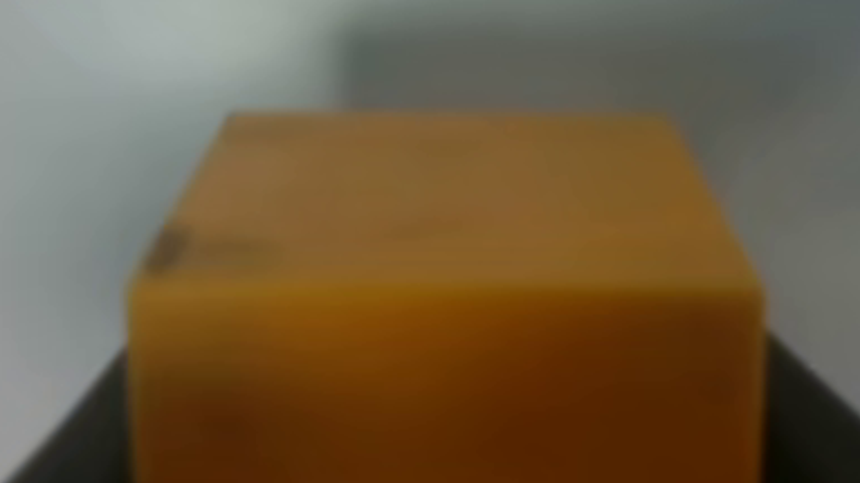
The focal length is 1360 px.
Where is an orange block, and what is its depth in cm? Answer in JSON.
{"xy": [447, 349], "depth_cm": 9.9}
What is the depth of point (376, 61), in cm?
14.9
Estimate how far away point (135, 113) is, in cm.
15.2
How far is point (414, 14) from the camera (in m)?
0.147
